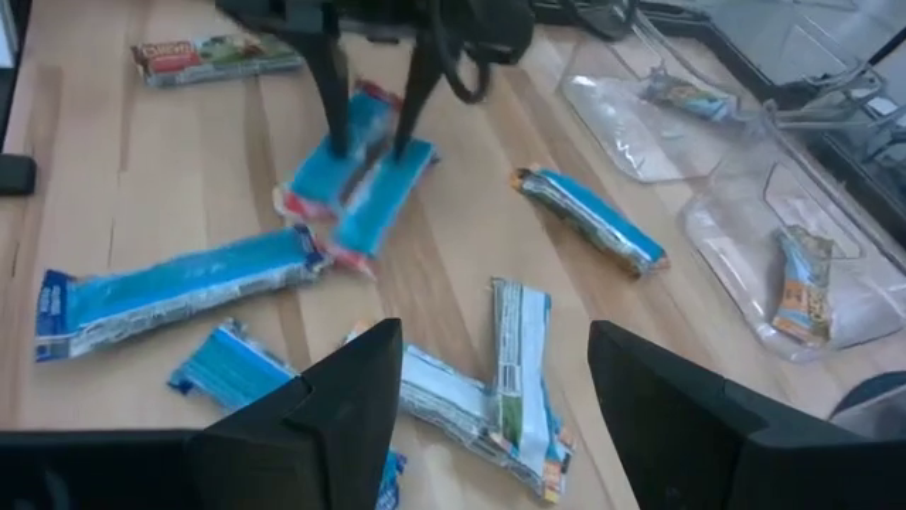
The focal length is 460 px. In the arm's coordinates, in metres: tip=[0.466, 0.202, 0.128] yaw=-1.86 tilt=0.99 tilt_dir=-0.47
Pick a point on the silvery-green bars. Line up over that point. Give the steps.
Silvery-green bars: at (513, 371)
Where the gripper would land: (398, 458)
Offset right in the picture ≈ 0.052 m
Offset up in the picture ≈ 0.040 m
Picture right, in the arm's axes = (cos(yaw), sin(yaw)) = (cos(-1.86), sin(-1.86)) = (-0.285, -0.958)
Picture up, in the arm's axes = (-sin(yaw), cos(yaw)) = (0.958, -0.285)
Move = offset right · picture right + offset up · picture up = 0.052 · (-0.285, -0.958) + 0.040 · (0.958, -0.285) = (0.024, -0.061) m
New position = tip + move = (0.466, 0.202) + (0.024, -0.061) = (0.490, 0.141) m
Distance to move = √(0.024² + (-0.061)²) = 0.066 m
Lined up already (within 0.02 m)? 0.066 ≥ 0.02, so no
